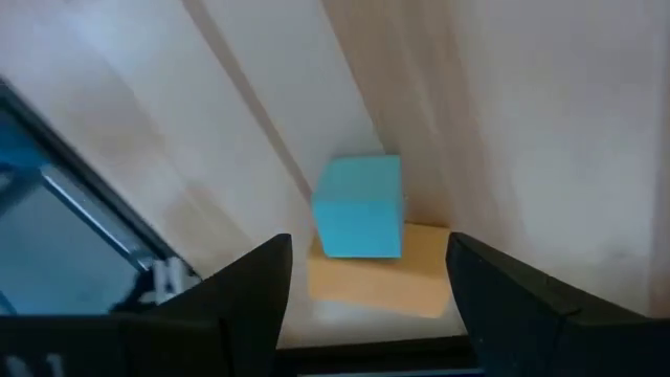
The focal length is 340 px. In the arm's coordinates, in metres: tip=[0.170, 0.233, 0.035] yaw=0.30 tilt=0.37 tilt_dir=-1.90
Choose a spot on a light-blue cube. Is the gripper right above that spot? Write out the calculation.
Light-blue cube: pixel (359, 205)
Going straight down, the gripper lands at: (377, 226)
Offset right in the image: about -0.007 m
Offset up in the image: about 0.007 m
Image right, in the arm's axes = (cos(yaw), sin(yaw)) = (cos(0.30), sin(0.30)) = (0.955, 0.296)
Image up, in the arm's axes = (-sin(yaw), cos(yaw)) = (-0.296, 0.955)
Move = offset right * image right + offset up * image up = -0.007 * (0.955, 0.296) + 0.007 * (-0.296, 0.955) = (-0.009, 0.005) m
Goal = tip + move = (0.170, 0.233) + (-0.009, 0.005) = (0.161, 0.238) m
Distance to move = sqrt((-0.009)^2 + 0.005^2) = 0.010 m
Lined up (within 0.02 m)? 0.010 < 0.02, so yes
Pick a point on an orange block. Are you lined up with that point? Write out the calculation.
Orange block: pixel (382, 278)
Going straight down, the gripper lands at: (377, 226)
Offset right in the image: about 0.004 m
Offset up in the image: about -0.028 m
Image right, in the arm's axes = (cos(yaw), sin(yaw)) = (cos(0.30), sin(0.30)) = (0.955, 0.296)
Image up, in the arm's axes = (-sin(yaw), cos(yaw)) = (-0.296, 0.955)
Move = offset right * image right + offset up * image up = 0.004 * (0.955, 0.296) + (-0.028) * (-0.296, 0.955) = (0.012, -0.026) m
Goal = tip + move = (0.170, 0.233) + (0.012, -0.026) = (0.182, 0.207) m
Distance to move = sqrt(0.012^2 + (-0.026)^2) = 0.029 m
Lined up (within 0.02 m)? 0.029 >= 0.02, so no
